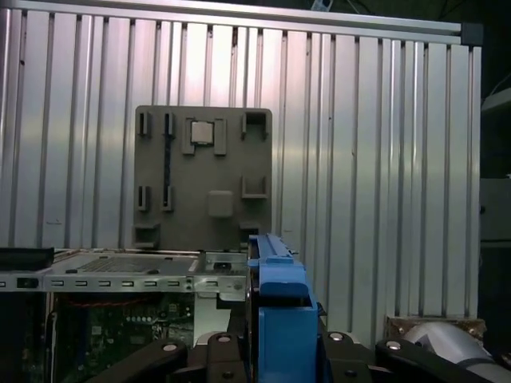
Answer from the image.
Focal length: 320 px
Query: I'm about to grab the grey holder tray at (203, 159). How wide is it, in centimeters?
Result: 20.4 centimeters
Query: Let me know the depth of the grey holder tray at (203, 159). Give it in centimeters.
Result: 48.3 centimeters
